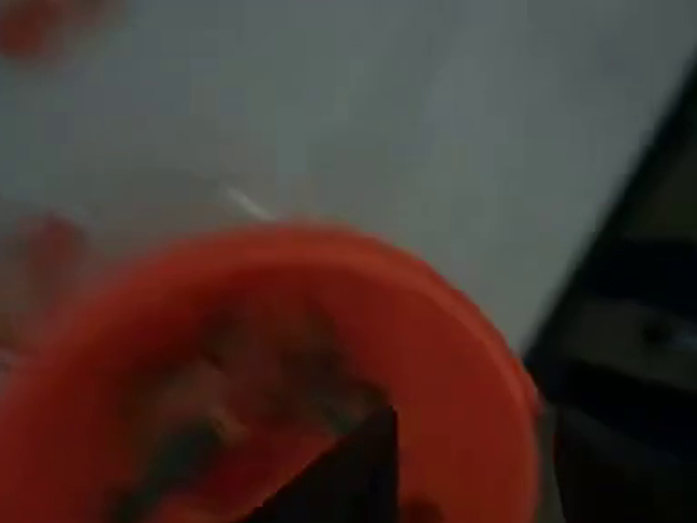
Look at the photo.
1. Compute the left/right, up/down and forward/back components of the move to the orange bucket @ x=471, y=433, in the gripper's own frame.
0.1 inches right, 1.5 inches down, 2.5 inches forward
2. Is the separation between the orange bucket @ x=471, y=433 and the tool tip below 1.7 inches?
no
